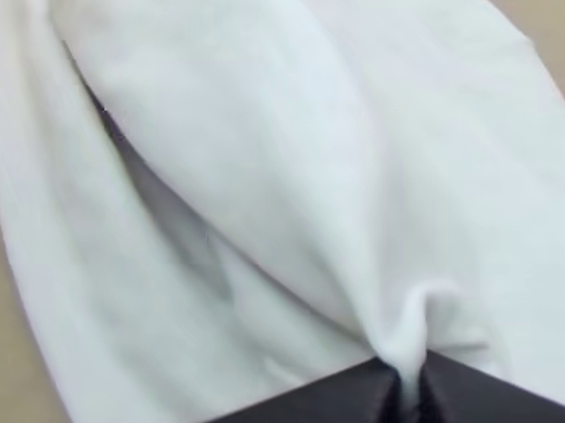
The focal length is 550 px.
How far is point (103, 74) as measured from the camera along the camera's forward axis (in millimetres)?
194

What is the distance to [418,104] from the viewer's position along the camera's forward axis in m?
0.21

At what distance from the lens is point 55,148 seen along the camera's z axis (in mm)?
197

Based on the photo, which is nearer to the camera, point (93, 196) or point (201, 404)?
point (201, 404)

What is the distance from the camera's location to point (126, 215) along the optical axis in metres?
0.17

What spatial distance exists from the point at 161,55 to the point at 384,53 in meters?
0.11

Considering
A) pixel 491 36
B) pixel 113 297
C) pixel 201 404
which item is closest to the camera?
pixel 201 404

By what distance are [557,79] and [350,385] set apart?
24.2cm

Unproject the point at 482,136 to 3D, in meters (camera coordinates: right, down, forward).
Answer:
(0.074, -0.028, 0.196)

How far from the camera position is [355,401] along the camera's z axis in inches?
2.78

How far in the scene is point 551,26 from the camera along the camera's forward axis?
0.30 m

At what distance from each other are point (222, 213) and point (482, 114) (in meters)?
0.12

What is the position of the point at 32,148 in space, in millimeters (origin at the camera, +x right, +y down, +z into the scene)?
(-102, -25, 205)

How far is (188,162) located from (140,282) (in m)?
0.04

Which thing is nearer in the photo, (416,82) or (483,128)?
(483,128)

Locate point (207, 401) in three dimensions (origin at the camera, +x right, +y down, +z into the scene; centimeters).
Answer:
(-2.1, 4.9, 13.9)

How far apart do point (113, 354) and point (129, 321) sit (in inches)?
0.44

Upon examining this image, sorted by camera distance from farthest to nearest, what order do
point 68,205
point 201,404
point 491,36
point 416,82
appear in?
point 491,36 → point 416,82 → point 68,205 → point 201,404

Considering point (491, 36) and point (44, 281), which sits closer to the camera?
point (44, 281)

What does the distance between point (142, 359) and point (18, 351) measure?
55 millimetres

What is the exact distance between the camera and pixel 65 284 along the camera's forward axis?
16.8 cm

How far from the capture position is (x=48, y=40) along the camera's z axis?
9.15 inches

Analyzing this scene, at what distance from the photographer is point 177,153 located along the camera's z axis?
164 mm
